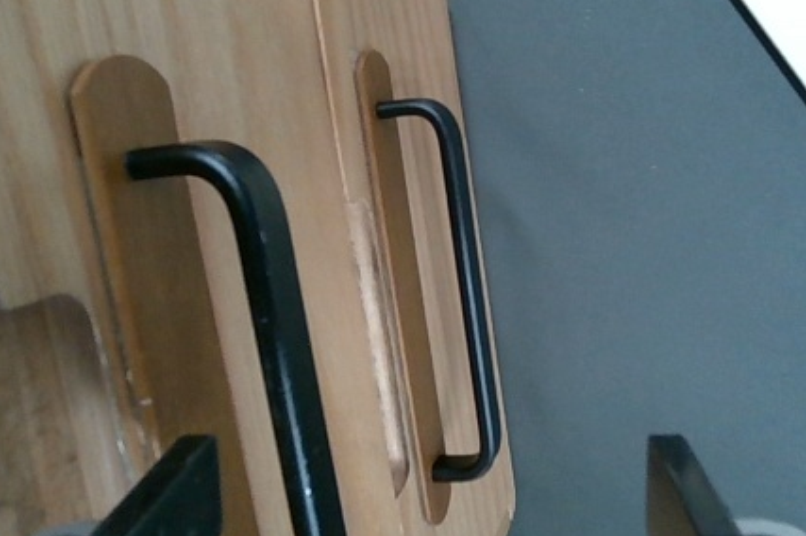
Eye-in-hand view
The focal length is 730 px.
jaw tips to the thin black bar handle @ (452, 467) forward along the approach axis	6.2 inches
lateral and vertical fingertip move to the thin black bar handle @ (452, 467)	0.0 inches right, 3.4 inches down
